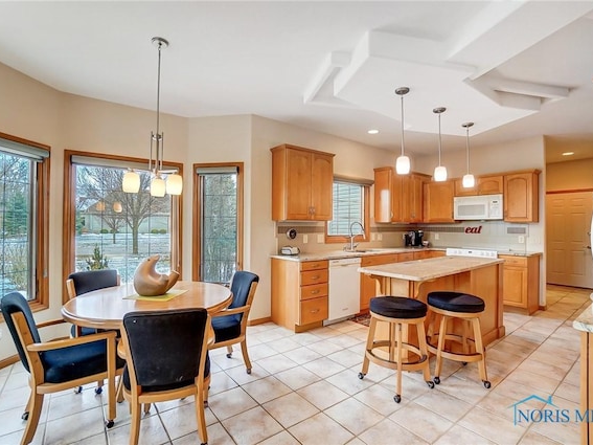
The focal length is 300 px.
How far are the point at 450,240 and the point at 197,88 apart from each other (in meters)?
5.13

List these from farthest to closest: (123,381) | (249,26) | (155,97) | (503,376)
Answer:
(155,97)
(503,376)
(249,26)
(123,381)

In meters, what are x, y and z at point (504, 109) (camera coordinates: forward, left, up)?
(3.20, -2.17, 1.18)

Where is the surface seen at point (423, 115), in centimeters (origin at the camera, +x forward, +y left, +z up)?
(335, -139, 118)

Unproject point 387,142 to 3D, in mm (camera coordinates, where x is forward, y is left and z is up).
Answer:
(5251, -1569, 1376)

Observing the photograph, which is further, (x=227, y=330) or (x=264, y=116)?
(x=264, y=116)

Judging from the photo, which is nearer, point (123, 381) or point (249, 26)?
point (123, 381)

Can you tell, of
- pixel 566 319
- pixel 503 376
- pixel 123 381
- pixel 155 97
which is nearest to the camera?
pixel 123 381

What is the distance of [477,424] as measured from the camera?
200cm

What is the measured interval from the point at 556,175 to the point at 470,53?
19.9ft

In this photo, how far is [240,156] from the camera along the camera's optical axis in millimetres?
3863

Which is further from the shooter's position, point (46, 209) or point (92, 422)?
point (46, 209)

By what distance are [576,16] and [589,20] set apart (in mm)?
523

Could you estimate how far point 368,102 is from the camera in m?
2.96

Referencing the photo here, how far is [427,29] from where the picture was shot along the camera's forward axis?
7.13 feet

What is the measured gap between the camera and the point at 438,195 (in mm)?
5706

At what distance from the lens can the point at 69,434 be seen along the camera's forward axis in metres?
1.84

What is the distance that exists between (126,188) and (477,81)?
3.15 metres

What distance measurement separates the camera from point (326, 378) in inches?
102

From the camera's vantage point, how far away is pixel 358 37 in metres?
2.27

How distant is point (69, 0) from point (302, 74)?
1.80 m

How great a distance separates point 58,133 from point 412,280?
382 cm

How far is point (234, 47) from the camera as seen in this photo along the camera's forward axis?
2417mm
